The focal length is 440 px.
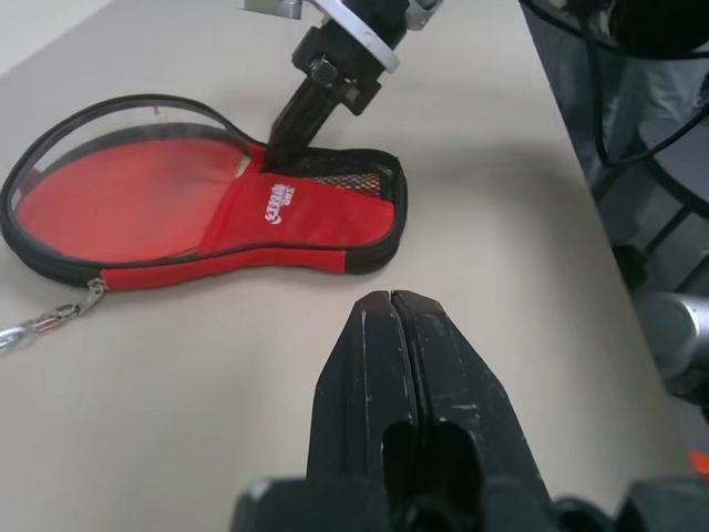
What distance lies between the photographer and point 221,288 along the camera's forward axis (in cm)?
26.1

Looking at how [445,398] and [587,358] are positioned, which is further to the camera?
[587,358]

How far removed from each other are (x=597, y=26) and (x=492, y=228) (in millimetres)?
160

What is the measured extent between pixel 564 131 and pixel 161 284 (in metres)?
0.34

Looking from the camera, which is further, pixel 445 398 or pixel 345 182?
pixel 345 182

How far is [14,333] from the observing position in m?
0.25

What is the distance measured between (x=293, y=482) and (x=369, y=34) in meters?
0.26

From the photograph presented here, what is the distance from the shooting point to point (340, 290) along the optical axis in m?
0.26

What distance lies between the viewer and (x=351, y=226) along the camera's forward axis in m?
0.28

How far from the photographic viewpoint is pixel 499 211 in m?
0.31

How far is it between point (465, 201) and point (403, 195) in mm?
46

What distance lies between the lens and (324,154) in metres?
0.33

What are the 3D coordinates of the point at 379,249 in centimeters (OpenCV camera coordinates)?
(1.3, -1.2, 27.1)

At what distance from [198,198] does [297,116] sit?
0.295 ft

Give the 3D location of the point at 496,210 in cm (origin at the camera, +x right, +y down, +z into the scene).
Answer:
(9.8, -4.3, 31.1)

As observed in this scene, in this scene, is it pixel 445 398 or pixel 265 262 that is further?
pixel 265 262

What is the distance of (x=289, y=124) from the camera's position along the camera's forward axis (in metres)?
0.31

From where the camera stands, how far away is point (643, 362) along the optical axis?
0.780ft

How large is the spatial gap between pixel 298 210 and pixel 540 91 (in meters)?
0.30

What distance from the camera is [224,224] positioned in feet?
0.94

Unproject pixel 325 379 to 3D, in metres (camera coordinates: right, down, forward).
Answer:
(-0.005, 0.018, 0.072)
